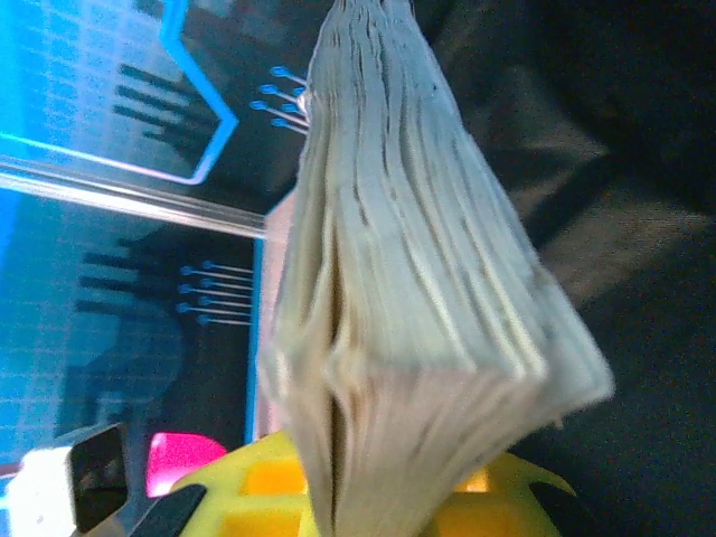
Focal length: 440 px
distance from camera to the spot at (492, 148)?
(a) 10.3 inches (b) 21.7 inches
a
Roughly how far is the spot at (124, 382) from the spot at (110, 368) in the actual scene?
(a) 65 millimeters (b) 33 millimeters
b
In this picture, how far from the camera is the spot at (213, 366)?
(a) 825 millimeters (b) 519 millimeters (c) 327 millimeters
a
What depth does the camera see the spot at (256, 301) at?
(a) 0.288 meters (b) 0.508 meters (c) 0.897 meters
c
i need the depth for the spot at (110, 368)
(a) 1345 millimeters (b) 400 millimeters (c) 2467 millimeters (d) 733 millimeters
d
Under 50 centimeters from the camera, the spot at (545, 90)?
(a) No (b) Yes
b
